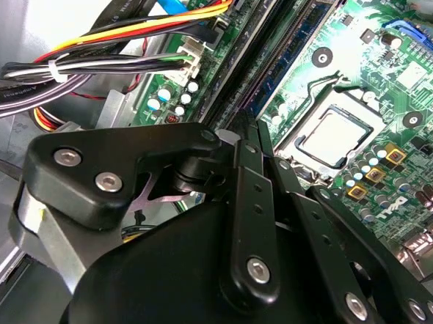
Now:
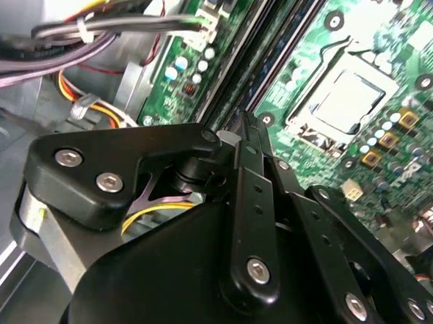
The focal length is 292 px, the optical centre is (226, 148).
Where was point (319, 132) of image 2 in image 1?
[305, 165]
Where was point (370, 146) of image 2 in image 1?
[356, 181]
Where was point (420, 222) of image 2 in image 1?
[405, 253]
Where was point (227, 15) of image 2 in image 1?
[211, 49]
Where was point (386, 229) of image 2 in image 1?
hidden
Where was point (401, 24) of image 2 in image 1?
[390, 63]
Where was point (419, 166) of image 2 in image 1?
[405, 199]
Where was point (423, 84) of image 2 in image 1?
[410, 122]
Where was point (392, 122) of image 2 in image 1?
[378, 158]
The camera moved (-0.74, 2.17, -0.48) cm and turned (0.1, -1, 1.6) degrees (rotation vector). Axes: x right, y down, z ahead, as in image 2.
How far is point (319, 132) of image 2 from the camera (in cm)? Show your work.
Same point in image 1: (305, 165)
Lens distortion: small
Corrected for the turn = (305, 165) rotated by (-0.1, 1, -1.6) degrees = (311, 163)
Disparity in y = 163 - 132 = 31 px
Pixels from centre = 163 - 148 = 15 px
Depth = (focal length * move down - pixels from centre * move ahead) / disparity = (292 * 2.17 - 15 * (-0.48)) / 31 = (633.64 - (-7.2)) / 31 = 640.84 / 31 = 20.7 cm
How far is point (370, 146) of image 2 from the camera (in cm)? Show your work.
Same point in image 1: (356, 181)
Lens distortion: small
Corrected for the turn = (356, 181) rotated by (-0.1, 1, -1.6) degrees = (363, 178)
Disparity in y = 178 - 146 = 32 px
Pixels from centre = 178 - 148 = 30 px
Depth = (focal length * move down - pixels from centre * move ahead) / disparity = (292 * 2.17 - 30 * (-0.48)) / 32 = (633.64 - (-14.4)) / 32 = 648.04 / 32 = 20.3 cm
